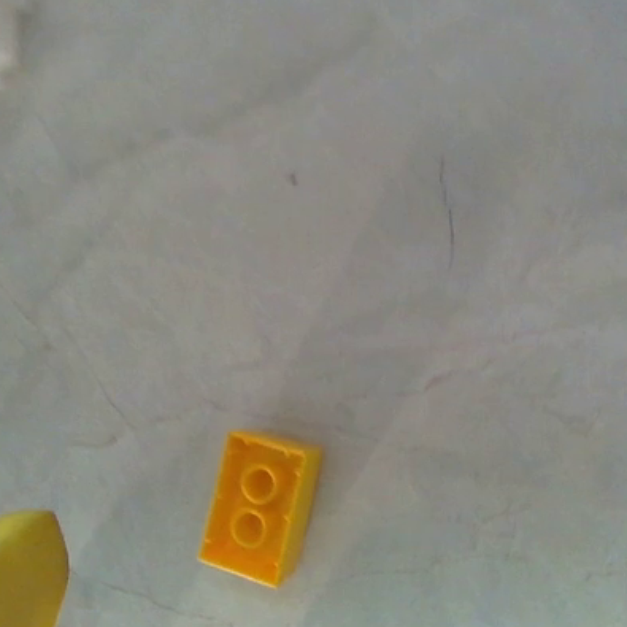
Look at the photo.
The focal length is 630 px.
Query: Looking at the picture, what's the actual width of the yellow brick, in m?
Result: 0.036
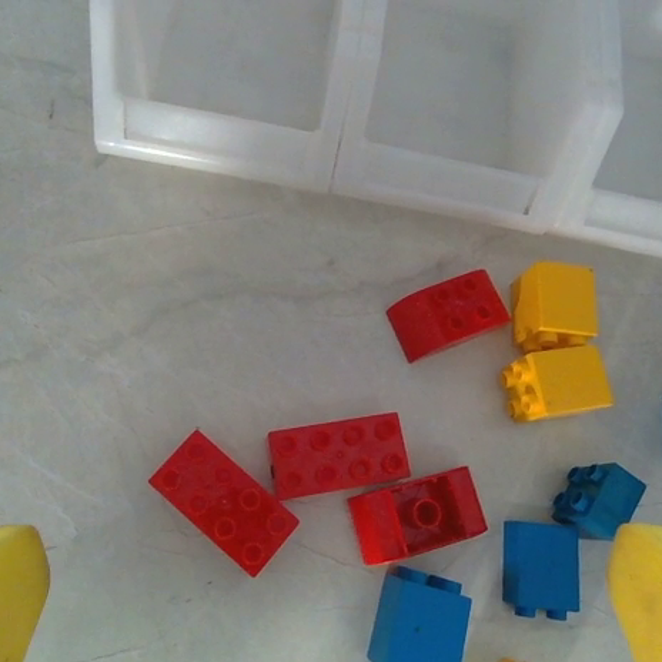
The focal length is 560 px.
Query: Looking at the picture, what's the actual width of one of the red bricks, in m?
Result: 0.032
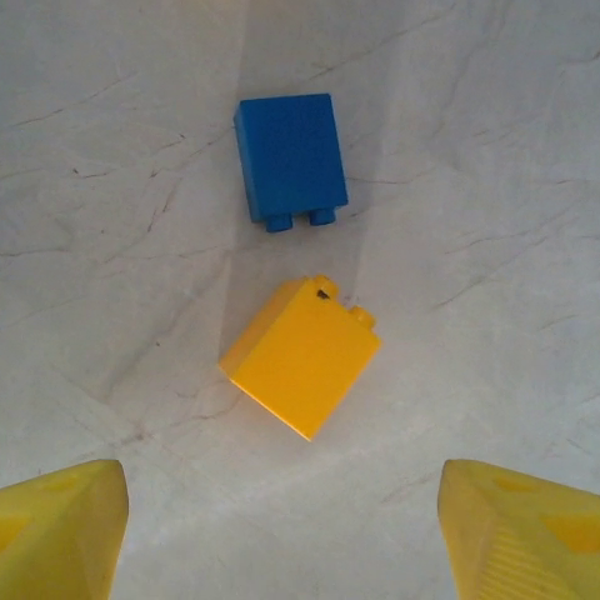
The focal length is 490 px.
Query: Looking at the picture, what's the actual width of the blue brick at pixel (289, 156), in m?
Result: 0.033
